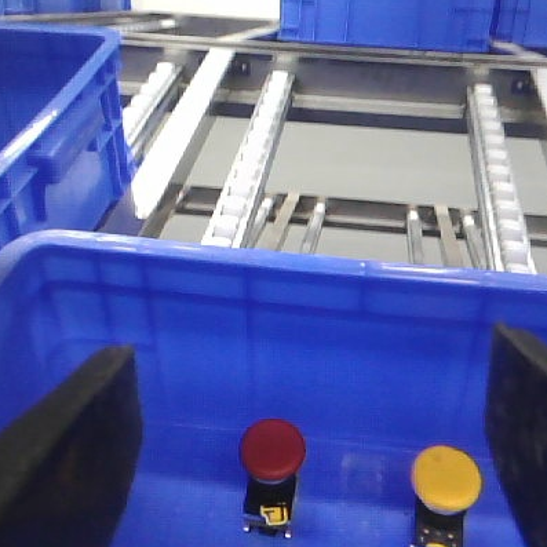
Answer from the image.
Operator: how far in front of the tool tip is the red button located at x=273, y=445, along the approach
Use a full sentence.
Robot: Ignoring sideways offset, the red button located at x=273, y=445 is ahead of the fingertips along the gripper's axis by 0.216m.
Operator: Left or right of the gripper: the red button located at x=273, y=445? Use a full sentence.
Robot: The red button located at x=273, y=445 is positioned to the gripper's left.
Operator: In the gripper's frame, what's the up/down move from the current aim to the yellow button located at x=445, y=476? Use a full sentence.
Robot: According to the wrist camera, the yellow button located at x=445, y=476 sits relative to the claw's center line at 0.200m down.
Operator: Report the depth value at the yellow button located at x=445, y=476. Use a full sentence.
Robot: Looking through the camera, the yellow button located at x=445, y=476 is about 0.373m away.
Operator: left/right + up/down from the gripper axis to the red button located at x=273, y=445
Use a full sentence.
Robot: The sideways and vertical offset from the gripper's axis to the red button located at x=273, y=445 is 0.017m to the left and 0.195m down.
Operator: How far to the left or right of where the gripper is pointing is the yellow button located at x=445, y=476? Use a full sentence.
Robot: The horizontal offset in the image from the tool tip to the yellow button located at x=445, y=476 is 0.078m to the right.
